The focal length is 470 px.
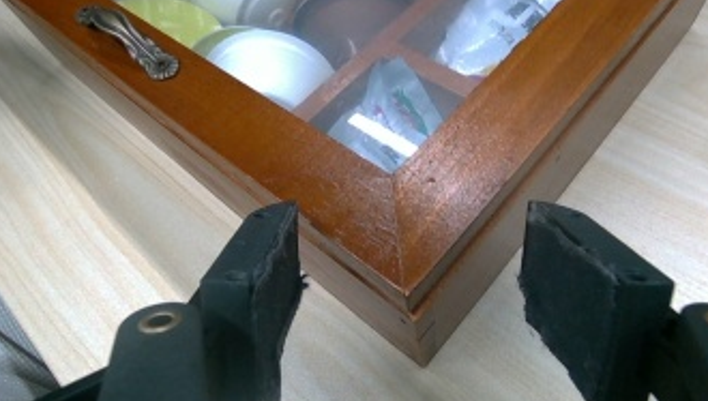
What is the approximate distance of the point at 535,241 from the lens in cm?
8.9

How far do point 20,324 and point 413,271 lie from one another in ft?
0.55

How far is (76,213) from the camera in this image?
0.21 metres

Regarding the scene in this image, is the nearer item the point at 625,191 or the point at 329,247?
the point at 329,247

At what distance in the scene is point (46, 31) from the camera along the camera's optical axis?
0.20m

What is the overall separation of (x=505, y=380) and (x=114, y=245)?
16.0 cm

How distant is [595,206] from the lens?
167mm

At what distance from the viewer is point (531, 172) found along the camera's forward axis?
11.8 cm

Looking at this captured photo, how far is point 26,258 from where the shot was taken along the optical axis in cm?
20.0

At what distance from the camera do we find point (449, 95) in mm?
136

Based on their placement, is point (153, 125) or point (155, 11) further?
point (155, 11)

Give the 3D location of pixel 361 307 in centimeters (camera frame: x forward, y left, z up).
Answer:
(14.2, -0.2, -3.3)

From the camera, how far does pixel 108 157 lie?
223 millimetres

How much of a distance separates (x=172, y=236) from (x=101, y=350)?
0.159 feet

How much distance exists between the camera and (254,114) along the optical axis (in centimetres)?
13.0

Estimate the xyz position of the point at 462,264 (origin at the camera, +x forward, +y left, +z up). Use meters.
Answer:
(0.111, -0.026, -0.015)

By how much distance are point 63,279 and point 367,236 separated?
0.495 ft

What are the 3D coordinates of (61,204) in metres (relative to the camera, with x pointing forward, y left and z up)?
(0.213, 0.131, -0.002)

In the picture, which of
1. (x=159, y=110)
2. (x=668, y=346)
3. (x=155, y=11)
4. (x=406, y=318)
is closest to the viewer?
(x=668, y=346)

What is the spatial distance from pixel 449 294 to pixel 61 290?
15.9 cm

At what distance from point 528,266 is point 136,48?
0.14m

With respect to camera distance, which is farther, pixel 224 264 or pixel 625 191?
pixel 625 191

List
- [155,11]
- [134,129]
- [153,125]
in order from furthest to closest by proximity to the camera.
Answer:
[134,129] > [155,11] > [153,125]
